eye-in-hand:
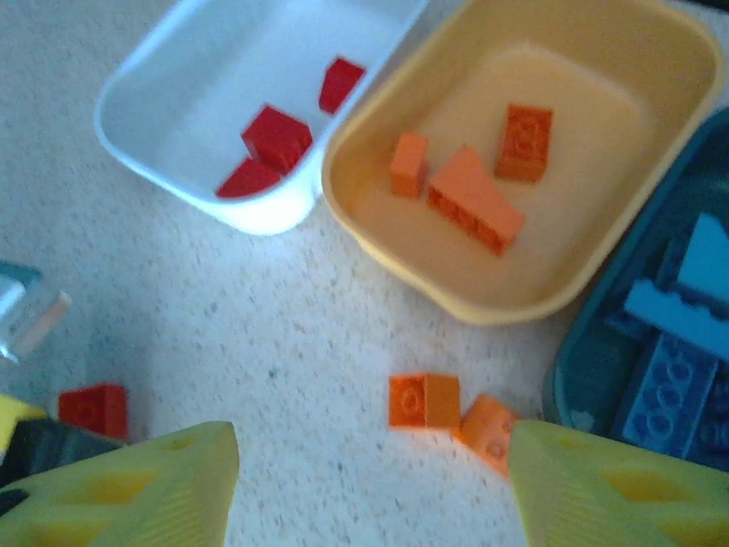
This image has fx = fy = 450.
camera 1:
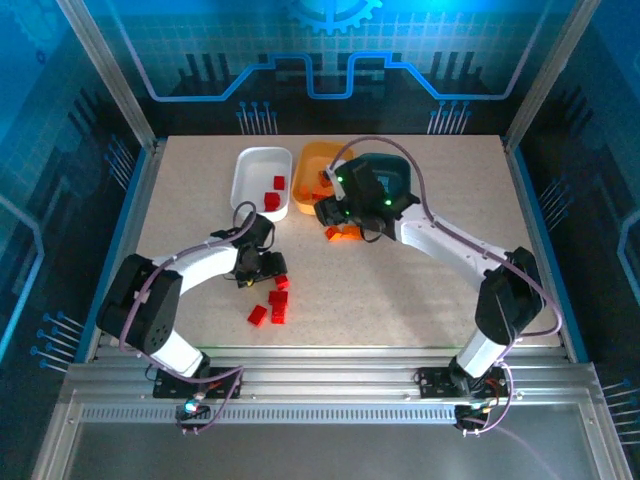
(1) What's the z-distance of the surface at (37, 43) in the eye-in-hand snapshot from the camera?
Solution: Roughly 0.413m
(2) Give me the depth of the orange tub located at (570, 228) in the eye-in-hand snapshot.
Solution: Roughly 0.299m
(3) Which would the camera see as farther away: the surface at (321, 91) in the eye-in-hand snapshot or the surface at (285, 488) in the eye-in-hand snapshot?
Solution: The surface at (321, 91) in the eye-in-hand snapshot
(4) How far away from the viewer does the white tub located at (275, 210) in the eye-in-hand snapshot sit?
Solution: Roughly 0.278m
